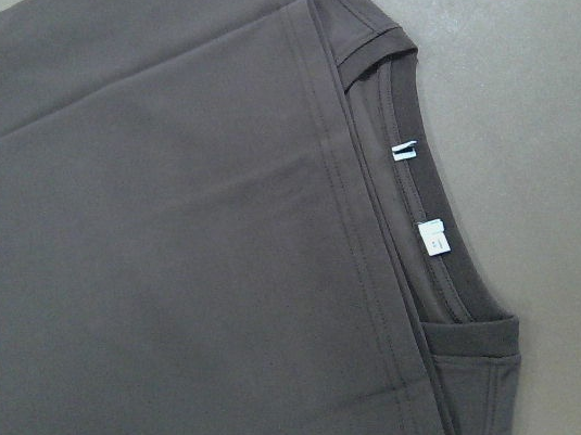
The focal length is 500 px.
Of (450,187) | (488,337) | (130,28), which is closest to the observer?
(488,337)

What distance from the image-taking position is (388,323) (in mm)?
283

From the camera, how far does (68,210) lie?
370mm

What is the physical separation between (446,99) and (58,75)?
29.7 cm

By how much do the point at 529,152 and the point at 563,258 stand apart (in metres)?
0.061

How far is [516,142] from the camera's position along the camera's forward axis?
28.3 centimetres

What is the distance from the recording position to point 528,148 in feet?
0.920

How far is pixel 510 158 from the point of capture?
11.11 inches

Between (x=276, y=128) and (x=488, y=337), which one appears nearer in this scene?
(x=488, y=337)

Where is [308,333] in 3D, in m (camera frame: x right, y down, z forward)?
(0.011, 0.069, 0.298)

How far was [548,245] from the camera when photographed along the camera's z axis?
268mm

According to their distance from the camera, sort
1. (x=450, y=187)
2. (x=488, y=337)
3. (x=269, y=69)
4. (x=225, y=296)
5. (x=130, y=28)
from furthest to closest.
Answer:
(x=130, y=28), (x=269, y=69), (x=225, y=296), (x=450, y=187), (x=488, y=337)

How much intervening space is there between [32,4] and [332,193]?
31.5 centimetres

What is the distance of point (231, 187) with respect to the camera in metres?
0.332

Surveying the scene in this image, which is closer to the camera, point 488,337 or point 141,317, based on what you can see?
point 488,337

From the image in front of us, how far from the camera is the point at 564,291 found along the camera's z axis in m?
0.262

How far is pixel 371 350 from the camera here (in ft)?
0.932

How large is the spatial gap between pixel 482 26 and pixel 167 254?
0.246m

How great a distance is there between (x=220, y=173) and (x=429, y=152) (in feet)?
0.445

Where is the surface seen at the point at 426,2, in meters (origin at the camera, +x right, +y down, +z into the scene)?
(0.086, -0.136, 0.314)

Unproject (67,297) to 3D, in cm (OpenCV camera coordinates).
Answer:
(-15.6, 5.6, 35.6)

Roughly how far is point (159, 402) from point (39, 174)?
196 millimetres

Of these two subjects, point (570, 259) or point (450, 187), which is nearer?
point (570, 259)
